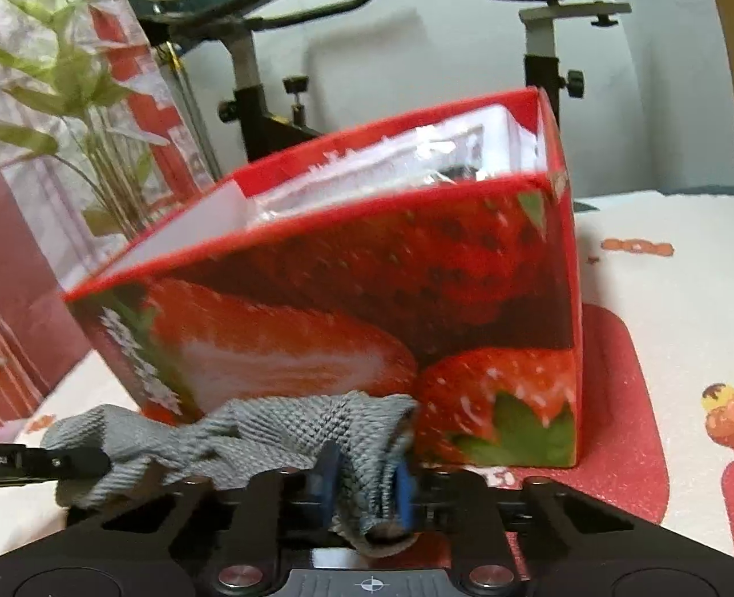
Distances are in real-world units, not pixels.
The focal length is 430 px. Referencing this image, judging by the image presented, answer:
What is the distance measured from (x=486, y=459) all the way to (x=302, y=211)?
0.251 metres

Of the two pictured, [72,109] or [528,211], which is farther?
[72,109]

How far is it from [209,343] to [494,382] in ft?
0.434

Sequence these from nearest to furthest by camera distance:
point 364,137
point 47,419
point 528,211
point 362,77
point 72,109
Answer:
point 528,211 → point 364,137 → point 47,419 → point 72,109 → point 362,77

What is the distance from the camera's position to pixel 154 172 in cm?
67.2

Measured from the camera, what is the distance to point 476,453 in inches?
6.78

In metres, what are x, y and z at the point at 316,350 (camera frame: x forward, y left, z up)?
(0.170, 0.020, -0.021)

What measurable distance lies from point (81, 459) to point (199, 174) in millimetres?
675

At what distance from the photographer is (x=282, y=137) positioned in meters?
0.843

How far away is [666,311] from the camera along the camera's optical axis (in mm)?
213

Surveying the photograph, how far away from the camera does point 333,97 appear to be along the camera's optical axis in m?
1.044

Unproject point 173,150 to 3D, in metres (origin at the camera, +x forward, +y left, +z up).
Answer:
(0.713, 0.360, 0.287)

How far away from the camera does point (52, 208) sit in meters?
0.490

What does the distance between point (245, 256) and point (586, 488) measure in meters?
0.166

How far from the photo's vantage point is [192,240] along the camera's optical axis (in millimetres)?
353

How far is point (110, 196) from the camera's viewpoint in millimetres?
587

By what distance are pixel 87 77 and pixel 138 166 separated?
0.658 feet

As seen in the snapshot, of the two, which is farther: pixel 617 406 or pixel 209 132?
pixel 209 132

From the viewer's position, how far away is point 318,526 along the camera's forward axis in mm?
91

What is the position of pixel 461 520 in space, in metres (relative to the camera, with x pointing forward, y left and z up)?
(0.075, -0.019, -0.044)

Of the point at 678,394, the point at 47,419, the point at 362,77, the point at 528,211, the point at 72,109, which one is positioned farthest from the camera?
the point at 362,77

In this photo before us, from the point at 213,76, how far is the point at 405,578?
1320 millimetres

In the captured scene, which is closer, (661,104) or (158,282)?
(158,282)
